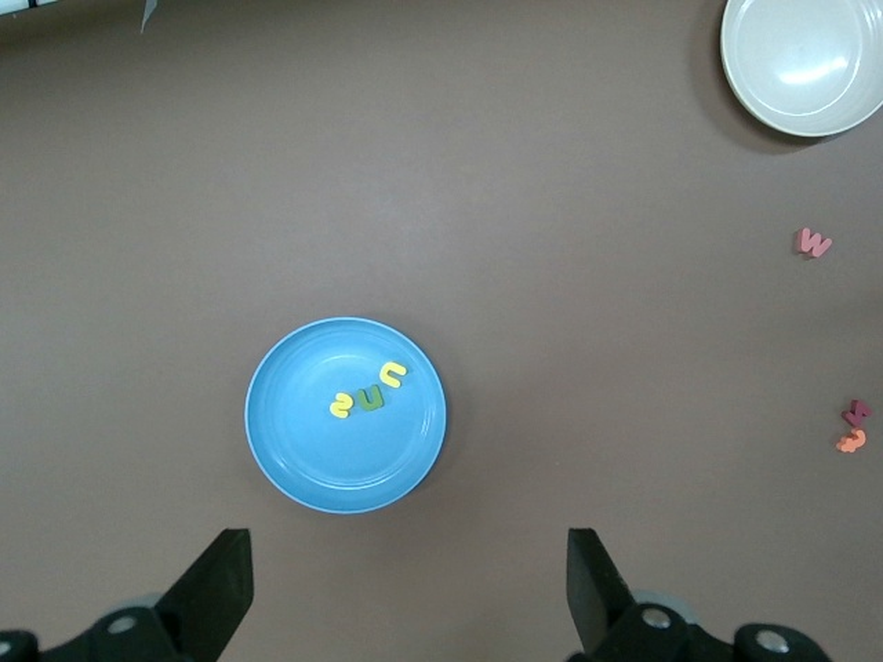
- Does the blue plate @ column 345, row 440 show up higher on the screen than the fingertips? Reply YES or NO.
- YES
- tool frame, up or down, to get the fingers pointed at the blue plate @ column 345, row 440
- down
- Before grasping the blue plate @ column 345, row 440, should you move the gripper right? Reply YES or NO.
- NO
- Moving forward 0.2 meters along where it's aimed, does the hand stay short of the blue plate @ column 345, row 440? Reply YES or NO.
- YES
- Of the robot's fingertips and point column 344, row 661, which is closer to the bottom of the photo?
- point column 344, row 661
